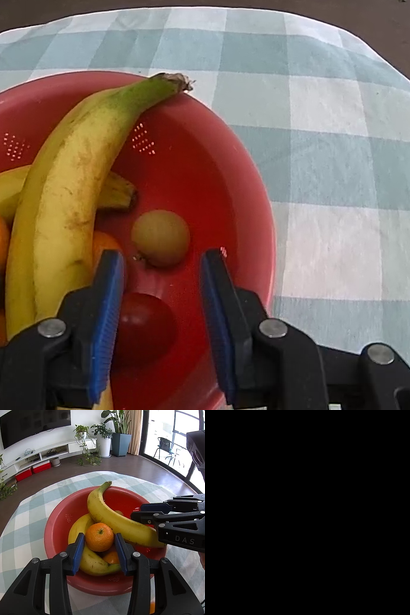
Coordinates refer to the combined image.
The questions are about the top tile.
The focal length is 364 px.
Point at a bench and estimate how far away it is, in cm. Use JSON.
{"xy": [395, 173], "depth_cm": 18.2}
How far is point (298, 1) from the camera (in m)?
1.177
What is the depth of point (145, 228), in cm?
16.2
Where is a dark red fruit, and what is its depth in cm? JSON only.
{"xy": [143, 327], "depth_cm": 13.2}
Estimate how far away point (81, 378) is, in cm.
6.5
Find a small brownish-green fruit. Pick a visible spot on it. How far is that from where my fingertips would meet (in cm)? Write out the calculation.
Where the fingertips would meet: at (162, 269), depth ≈ 12.9 cm
Small brownish-green fruit: at (161, 237), depth ≈ 15.8 cm
Ahead = object depth - fingertip depth = 15.8 - 12.9 = 2.9 cm
Right of the fingertips ≈ 0.0 cm
Down from the fingertips ≈ -0.6 cm
Distance = √(ahead² + right² + down²) = √(2.9² + 0.0² + (-0.6)²) = 3.0 cm
